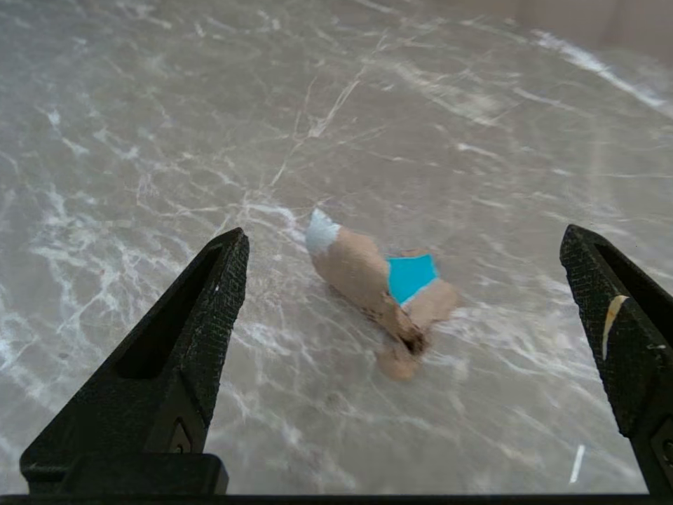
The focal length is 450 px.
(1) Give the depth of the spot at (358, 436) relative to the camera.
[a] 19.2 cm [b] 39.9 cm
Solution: a
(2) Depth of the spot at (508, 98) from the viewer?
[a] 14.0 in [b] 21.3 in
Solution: a
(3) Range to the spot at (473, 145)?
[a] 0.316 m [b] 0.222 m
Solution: a
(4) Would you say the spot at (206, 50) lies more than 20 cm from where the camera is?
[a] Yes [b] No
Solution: a
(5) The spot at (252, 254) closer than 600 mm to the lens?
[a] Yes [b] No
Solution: a
